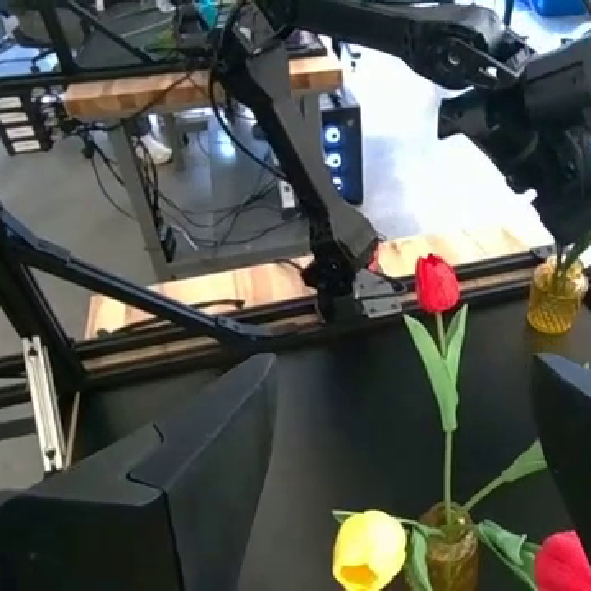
From where this photo was taken, how far away is the red tulip @ 437,278?
Answer: About 41.6 centimeters.
In three-dimensional space, how far apart are the vase @ 557,288 and the yellow tulip @ 371,536?
Answer: About 54.7 centimeters.
The vase @ 557,288 width?
Answer: About 6.7 centimeters.
need width of the red tulip @ 437,278
Answer: About 3.4 centimeters.
